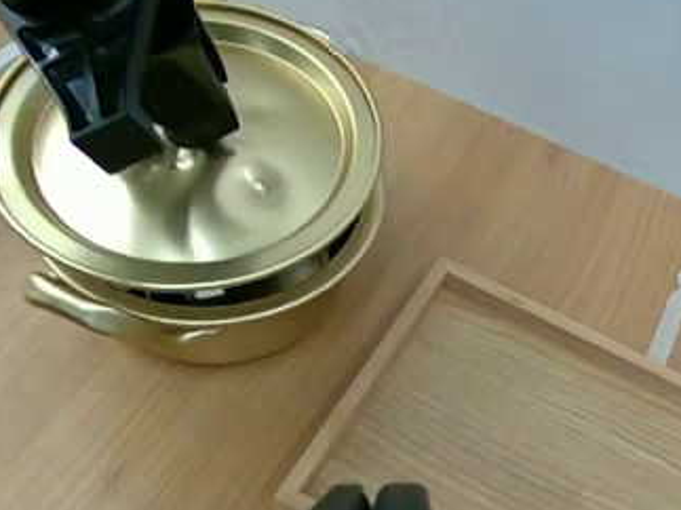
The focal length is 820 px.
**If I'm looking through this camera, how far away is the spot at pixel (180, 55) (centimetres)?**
I'd say 31.9 centimetres.

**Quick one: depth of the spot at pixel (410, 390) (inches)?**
16.2 inches, roughly.

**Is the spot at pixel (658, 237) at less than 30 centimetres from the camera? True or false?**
False

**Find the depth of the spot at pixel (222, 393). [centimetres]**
Maybe 41.8 centimetres.

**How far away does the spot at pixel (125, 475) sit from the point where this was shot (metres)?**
Looks like 0.391 metres.

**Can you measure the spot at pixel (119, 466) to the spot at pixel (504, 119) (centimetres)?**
My estimate is 32.5 centimetres.

